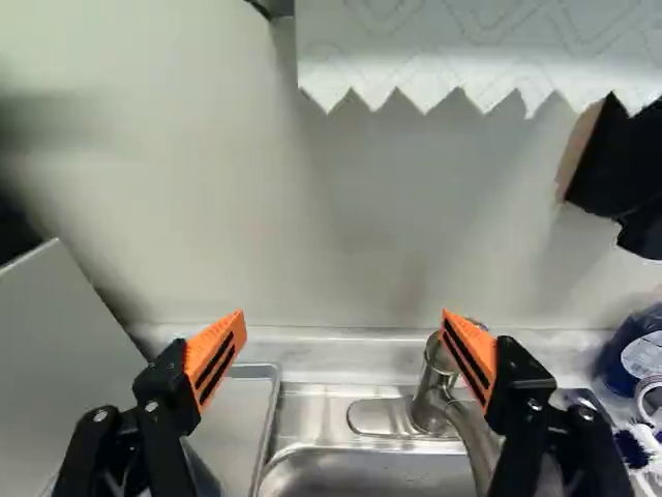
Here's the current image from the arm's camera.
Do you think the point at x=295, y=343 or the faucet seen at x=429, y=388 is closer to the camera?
faucet seen at x=429, y=388
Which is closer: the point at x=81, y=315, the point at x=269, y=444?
point at x=81, y=315
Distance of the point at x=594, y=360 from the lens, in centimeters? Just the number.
43.0
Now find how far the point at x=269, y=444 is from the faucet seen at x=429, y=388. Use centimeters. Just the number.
26.6
